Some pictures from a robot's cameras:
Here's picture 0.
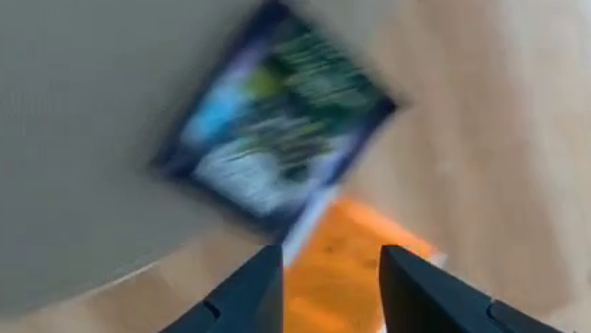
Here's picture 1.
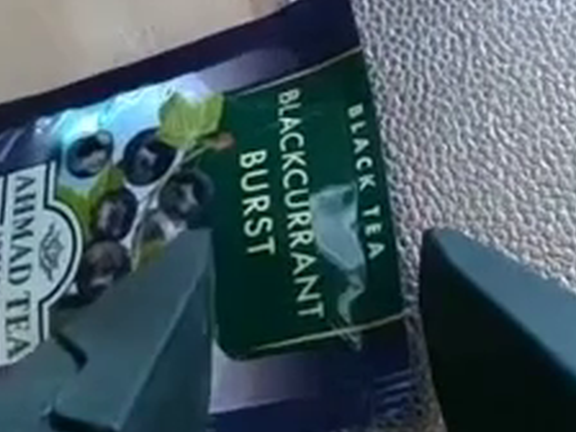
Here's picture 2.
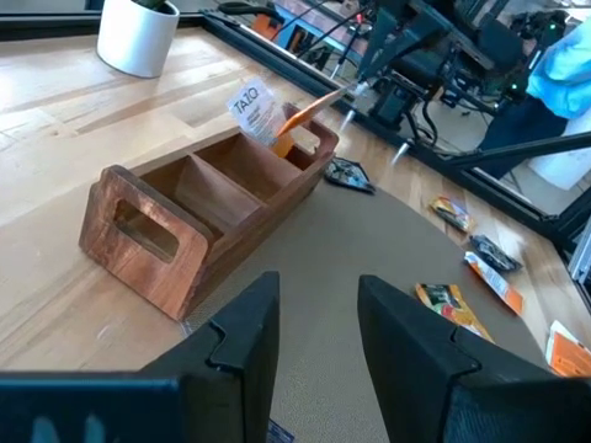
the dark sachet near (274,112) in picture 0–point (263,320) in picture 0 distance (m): 0.100
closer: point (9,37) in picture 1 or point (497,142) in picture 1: point (497,142) in picture 1
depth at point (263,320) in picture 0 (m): 0.072
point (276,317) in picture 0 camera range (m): 0.085
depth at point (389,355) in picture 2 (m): 0.084
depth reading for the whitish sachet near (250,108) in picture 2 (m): 0.350
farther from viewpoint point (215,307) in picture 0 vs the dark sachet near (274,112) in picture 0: dark sachet near (274,112) in picture 0
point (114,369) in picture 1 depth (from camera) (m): 0.069
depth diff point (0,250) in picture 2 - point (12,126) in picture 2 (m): -0.077
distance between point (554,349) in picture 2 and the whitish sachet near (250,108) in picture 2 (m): 0.389
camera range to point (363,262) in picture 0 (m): 0.181
